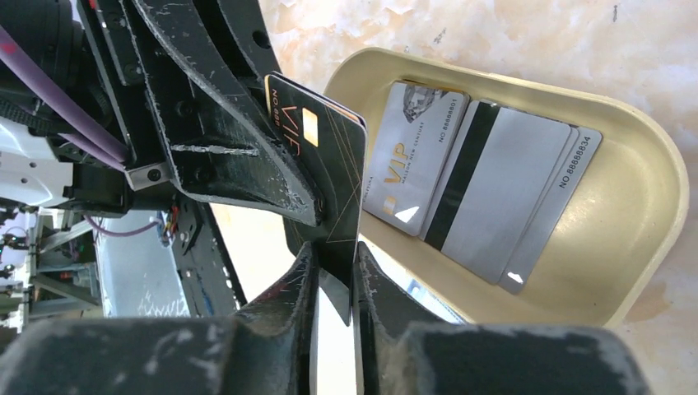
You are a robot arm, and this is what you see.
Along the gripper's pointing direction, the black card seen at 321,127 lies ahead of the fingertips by 11 mm.
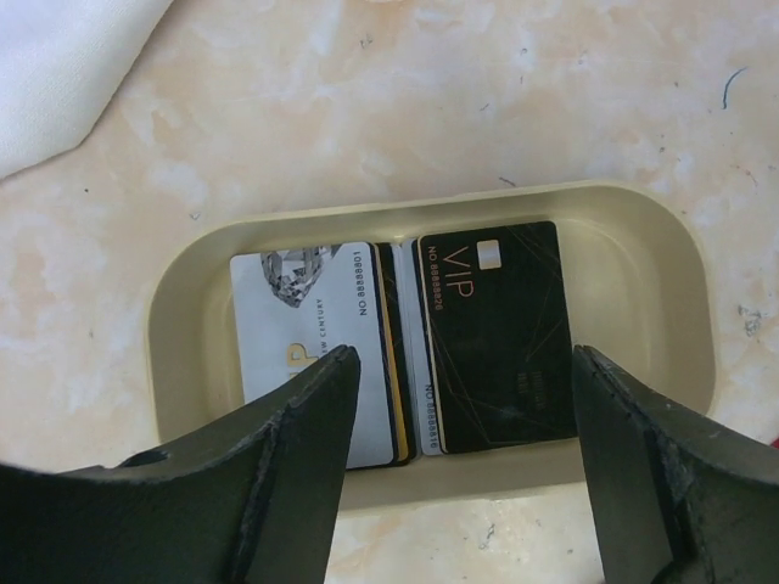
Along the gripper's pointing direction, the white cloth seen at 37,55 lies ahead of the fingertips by 107 mm.
